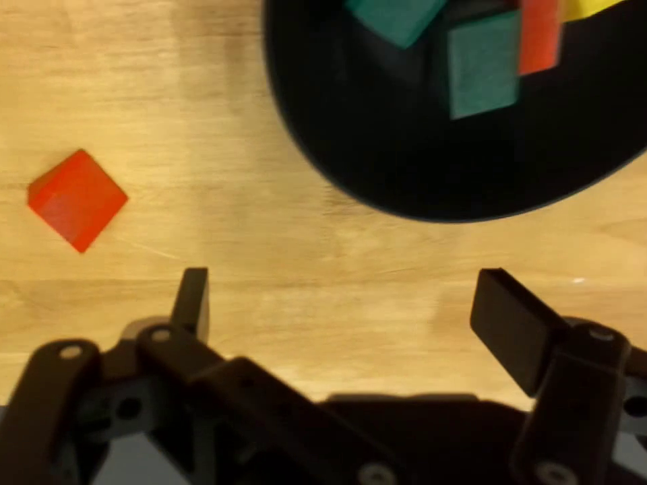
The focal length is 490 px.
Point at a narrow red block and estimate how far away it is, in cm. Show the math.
Location: (77, 197)
Opposite edges: (50, 171), (104, 226)
Span in pixels = sqrt((104 - 50)^2 + (226 - 171)^2) = 77 px
Real span ≈ 4.1 cm
Depth = focal length * real span / span in pixels = 490 * 4.1 / 77 = 26.1 cm
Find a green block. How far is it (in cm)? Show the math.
Location: (484, 34)
Opposite edges: (447, 63), (517, 63)
Span in pixels = 517 - 447 = 70 px
Real span ≈ 2.9 cm
Depth = focal length * real span / span in pixels = 490 * 2.9 / 70 = 20.3 cm
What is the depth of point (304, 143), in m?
0.199
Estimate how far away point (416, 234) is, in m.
0.308
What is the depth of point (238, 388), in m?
0.089
